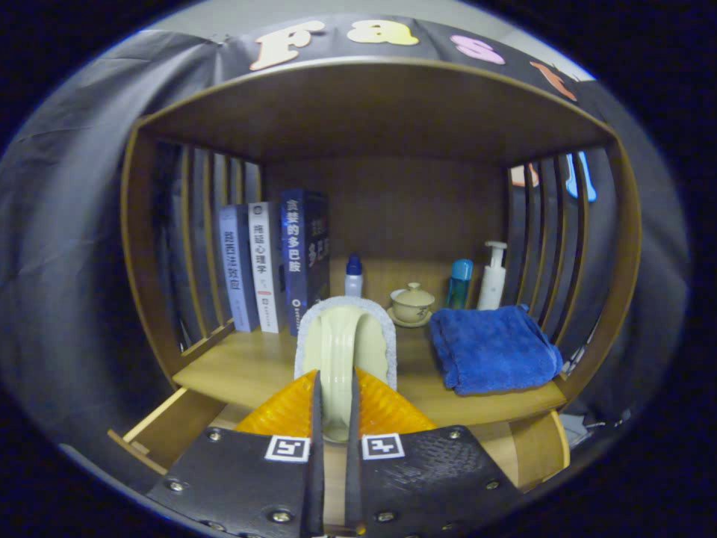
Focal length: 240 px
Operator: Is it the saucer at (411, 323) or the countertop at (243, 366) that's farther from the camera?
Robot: the saucer
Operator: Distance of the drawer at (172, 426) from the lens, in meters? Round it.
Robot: 0.18 m
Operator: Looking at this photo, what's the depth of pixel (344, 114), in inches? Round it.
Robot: 10 in
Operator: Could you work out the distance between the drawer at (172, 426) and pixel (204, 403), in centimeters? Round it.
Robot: 8 cm
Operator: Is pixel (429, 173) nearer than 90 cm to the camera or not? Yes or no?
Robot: yes
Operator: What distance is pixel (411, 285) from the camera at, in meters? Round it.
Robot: 0.44 m
